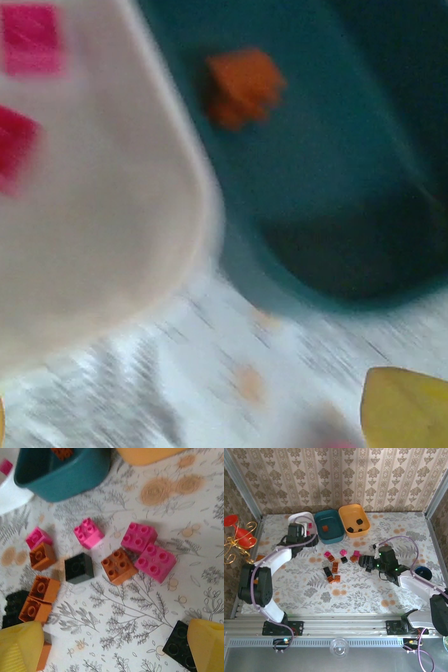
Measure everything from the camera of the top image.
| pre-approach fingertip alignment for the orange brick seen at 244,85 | Right: 3.3 cm; up: 2.3 cm. |
